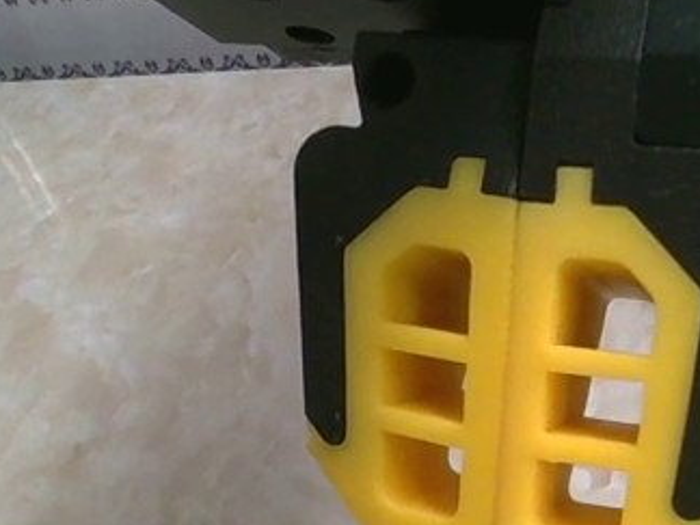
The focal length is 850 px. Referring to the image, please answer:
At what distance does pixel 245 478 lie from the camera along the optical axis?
44.4cm

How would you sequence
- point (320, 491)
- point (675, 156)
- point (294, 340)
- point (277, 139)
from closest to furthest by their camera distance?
point (675, 156) < point (320, 491) < point (294, 340) < point (277, 139)

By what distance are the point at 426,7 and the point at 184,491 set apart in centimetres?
39.2

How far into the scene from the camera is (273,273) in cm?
55.4

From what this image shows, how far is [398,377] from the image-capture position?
0.342 ft

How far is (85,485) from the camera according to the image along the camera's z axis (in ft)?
1.524

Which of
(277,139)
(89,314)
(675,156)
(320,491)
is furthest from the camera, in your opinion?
(277,139)

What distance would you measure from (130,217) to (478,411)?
56.6 centimetres

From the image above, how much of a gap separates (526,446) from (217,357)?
0.430 meters

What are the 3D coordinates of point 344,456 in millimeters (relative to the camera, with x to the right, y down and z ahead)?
(-1, 25, 106)

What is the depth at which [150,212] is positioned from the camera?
0.630 metres

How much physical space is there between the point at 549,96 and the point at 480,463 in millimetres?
42

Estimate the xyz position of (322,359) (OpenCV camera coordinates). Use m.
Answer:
(-0.003, 0.012, 0.104)

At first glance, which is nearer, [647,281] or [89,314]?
[647,281]

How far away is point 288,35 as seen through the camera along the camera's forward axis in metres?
0.116

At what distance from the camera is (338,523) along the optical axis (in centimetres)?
41.2

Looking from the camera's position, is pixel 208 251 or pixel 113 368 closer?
pixel 113 368

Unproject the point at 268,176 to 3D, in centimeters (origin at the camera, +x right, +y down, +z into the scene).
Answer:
(-5.8, -6.1, 63.0)

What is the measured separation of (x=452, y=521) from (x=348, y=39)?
0.063m

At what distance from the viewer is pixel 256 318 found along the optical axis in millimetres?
529

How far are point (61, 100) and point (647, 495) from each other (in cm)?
76.5

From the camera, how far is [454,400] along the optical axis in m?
0.107
